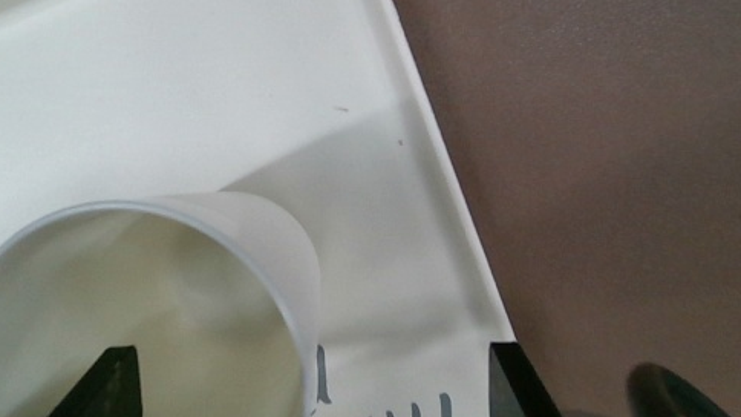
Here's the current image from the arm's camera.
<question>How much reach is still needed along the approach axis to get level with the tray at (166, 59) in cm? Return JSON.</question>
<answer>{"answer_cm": 5}</answer>
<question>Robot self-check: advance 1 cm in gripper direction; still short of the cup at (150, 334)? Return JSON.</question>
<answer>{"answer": true}</answer>
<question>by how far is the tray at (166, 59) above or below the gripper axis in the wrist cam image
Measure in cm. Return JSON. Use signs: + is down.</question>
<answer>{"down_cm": -8}</answer>
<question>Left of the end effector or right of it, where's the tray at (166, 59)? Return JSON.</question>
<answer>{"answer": "left"}</answer>
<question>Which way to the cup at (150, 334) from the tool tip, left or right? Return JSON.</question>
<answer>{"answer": "left"}</answer>
